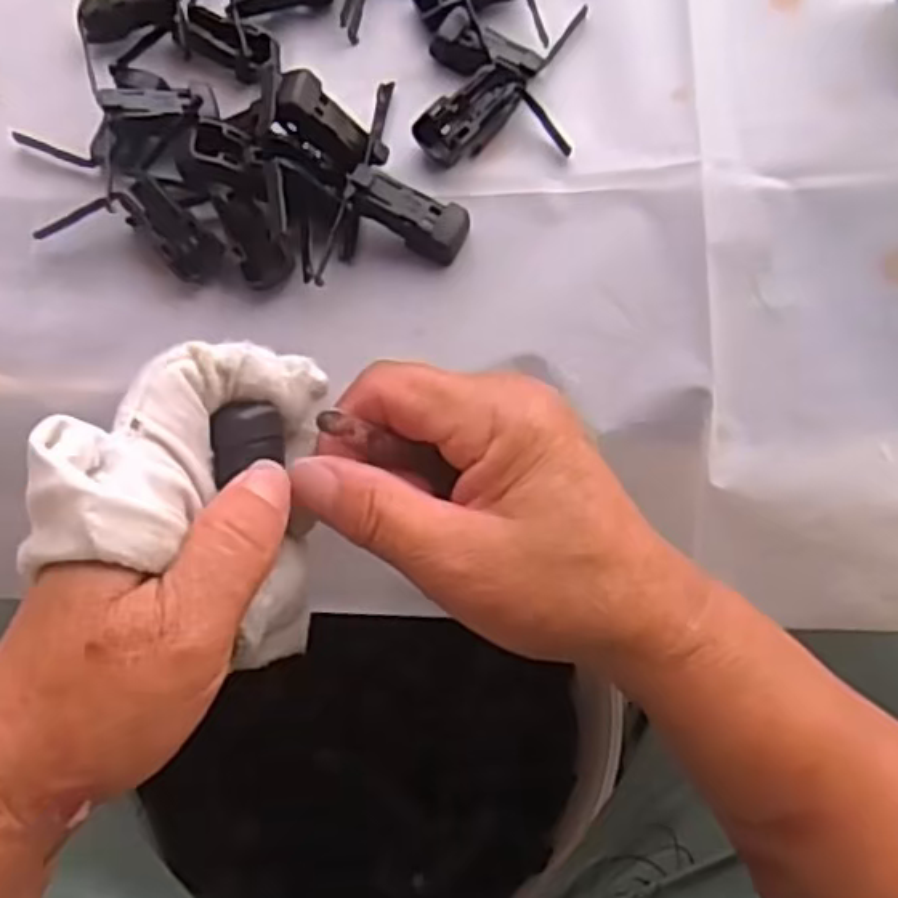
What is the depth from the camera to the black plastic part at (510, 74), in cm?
38.5
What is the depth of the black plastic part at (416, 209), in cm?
36.3
